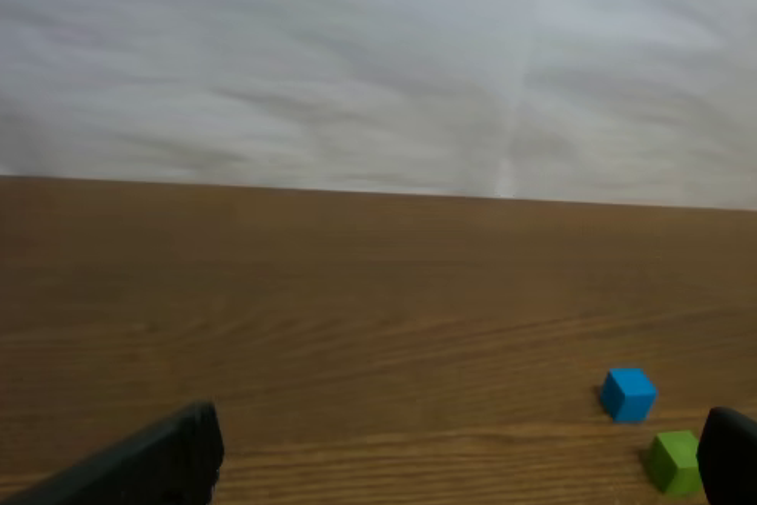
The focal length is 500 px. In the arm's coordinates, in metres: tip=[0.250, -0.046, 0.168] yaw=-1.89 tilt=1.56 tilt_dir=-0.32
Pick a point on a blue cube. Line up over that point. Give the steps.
Blue cube: at (628, 393)
Spot straight below the gripper: below the image
Error right in the image ≈ 0.134 m
Error up in the image ≈ 0.199 m
Image right, in the arm's axes = (cos(yaw), sin(yaw)) = (cos(-1.89), sin(-1.89)) = (-0.314, -0.949)
Image up, in the arm's axes = (-sin(yaw), cos(yaw)) = (0.949, -0.314)
Move = error right * image right + error up * image up = 0.134 * (-0.314, -0.949) + 0.199 * (0.949, -0.314) = (0.147, -0.190) m
Target = tip + move = (0.250, -0.046) + (0.147, -0.190) = (0.397, -0.236) m
Distance to move = sqrt(0.147^2 + (-0.190)^2) = 0.240 m
Lined up before the move (within 0.02 m)? 0.240 >= 0.02, so no
